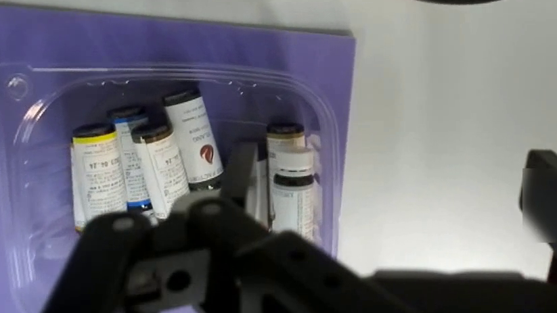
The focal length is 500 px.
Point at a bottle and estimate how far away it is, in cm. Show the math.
Location: (184, 103)
Endpoints: (178, 146), (213, 135)
Size in pixels = sqrt((213 - 178)^2 + (146 - 135)^2) = 37 px
Real size ≈ 2.1 cm
Depth = focal length * real size / size in pixels = 500 * 2.1 / 37 = 28.4 cm
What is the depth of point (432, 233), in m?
0.335
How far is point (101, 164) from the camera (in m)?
0.298
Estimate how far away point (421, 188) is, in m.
0.330
